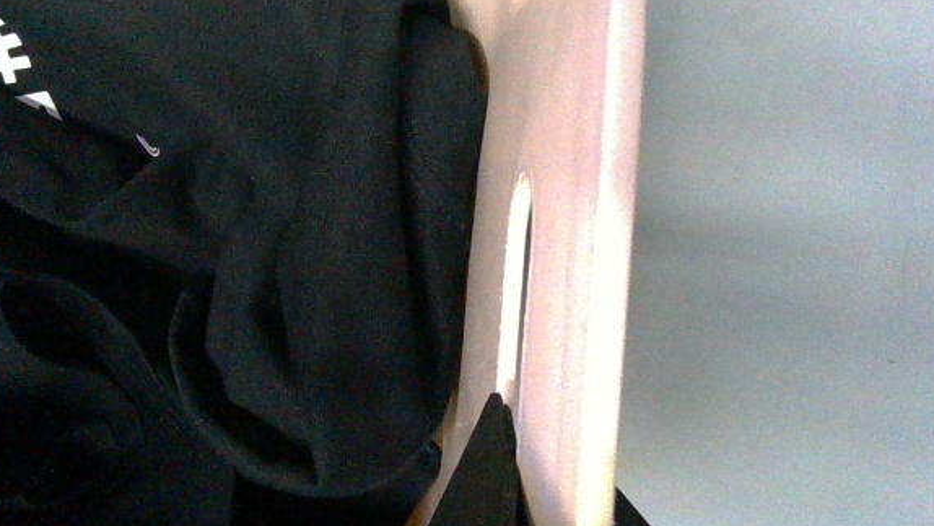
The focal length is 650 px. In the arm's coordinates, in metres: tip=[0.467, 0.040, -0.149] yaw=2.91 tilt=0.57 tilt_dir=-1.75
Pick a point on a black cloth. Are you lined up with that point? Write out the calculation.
Black cloth: at (196, 258)
Going straight down, the gripper lands at: (474, 338)
Error right in the picture ~ -0.096 m
Error up in the picture ~ 0.030 m
Picture right, in the arm's axes = (cos(yaw), sin(yaw)) = (cos(2.91), sin(2.91)) = (-0.973, 0.230)
Picture up, in the arm's axes = (-sin(yaw), cos(yaw)) = (-0.230, -0.973)
Move = error right * picture right + error up * picture up = -0.096 * (-0.973, 0.230) + 0.030 * (-0.230, -0.973) = (0.087, -0.051) m
Target = tip + move = (0.467, 0.040) + (0.087, -0.051) = (0.554, -0.011) m
Length of the move = sqrt(0.087**2 + (-0.051)**2) = 0.101 m
Lined up (within 0.02 m)? 0.101 >= 0.02, so no
